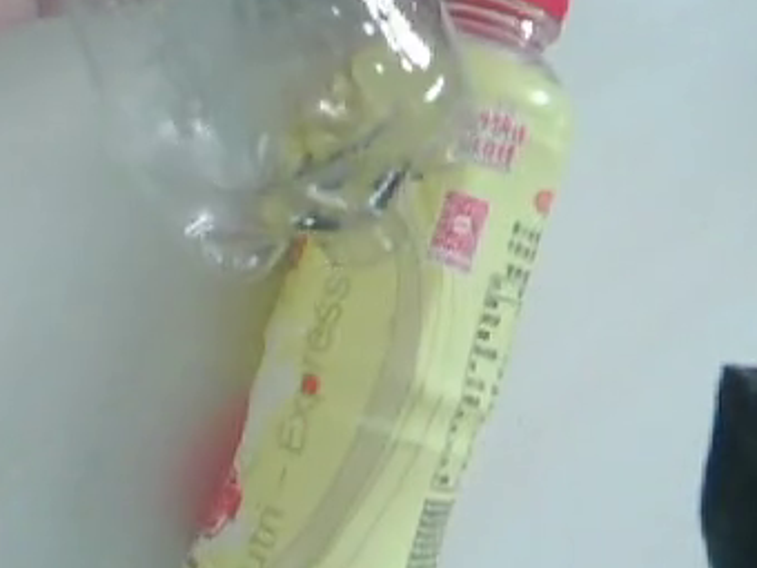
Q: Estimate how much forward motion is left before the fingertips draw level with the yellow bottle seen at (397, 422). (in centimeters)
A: About 11.5cm.
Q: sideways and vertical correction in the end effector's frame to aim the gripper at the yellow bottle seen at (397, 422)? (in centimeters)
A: Right: 1.0cm, down: 7.7cm.
